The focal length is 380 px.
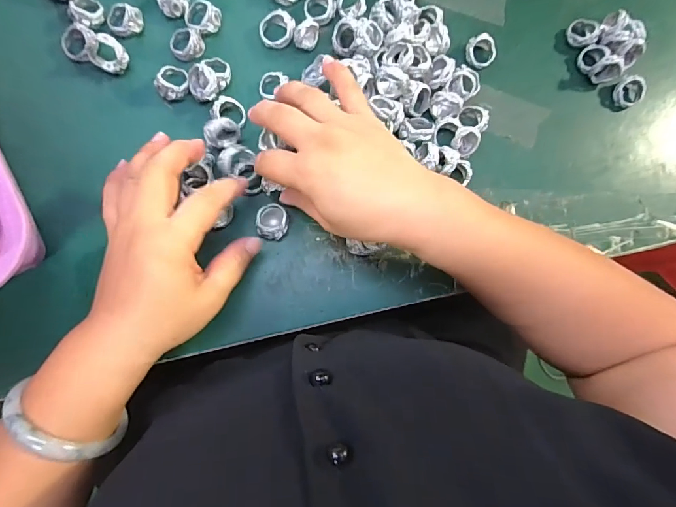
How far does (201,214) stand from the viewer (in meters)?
0.237

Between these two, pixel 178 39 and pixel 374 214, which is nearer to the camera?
pixel 374 214

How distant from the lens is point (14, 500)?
0.210m

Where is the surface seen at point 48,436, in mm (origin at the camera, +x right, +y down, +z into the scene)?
(-160, 101, 213)

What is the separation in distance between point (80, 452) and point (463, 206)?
0.873 feet

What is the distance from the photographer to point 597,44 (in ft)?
1.177

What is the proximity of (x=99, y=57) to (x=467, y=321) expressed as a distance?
41.3 cm

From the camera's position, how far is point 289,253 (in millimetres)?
314

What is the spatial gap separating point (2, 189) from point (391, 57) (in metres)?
0.292

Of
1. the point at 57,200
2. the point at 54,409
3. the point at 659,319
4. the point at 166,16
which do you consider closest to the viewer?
the point at 54,409

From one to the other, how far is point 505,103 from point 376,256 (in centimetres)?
19.1

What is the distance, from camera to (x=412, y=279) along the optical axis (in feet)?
1.053

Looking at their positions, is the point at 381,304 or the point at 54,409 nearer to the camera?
the point at 54,409

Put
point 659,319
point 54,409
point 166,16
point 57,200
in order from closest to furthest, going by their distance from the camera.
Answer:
point 54,409
point 659,319
point 57,200
point 166,16

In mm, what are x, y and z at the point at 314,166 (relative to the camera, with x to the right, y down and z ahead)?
(-14, -53, 232)

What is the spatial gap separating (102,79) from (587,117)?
1.418 feet

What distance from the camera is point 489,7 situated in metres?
0.366

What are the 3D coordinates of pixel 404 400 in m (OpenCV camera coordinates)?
(0.033, 0.072, 0.190)

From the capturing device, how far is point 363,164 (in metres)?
0.235

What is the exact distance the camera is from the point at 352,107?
26.0cm

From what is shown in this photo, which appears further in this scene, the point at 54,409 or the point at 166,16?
the point at 166,16

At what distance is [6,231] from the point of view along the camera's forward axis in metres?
0.213

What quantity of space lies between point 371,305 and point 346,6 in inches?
10.54
